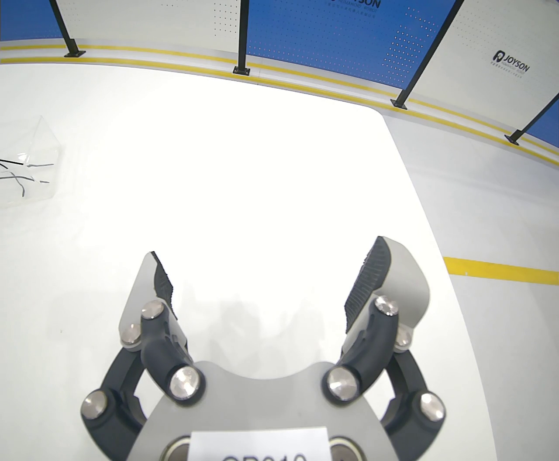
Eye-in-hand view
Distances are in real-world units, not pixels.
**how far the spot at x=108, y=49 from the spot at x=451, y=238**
About 2.846 meters

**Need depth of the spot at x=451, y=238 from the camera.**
About 1.187 meters

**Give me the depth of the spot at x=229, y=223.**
About 0.234 meters

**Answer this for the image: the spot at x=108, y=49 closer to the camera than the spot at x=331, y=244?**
No

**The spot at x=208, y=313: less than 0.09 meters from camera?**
No

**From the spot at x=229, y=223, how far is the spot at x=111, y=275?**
About 0.117 meters

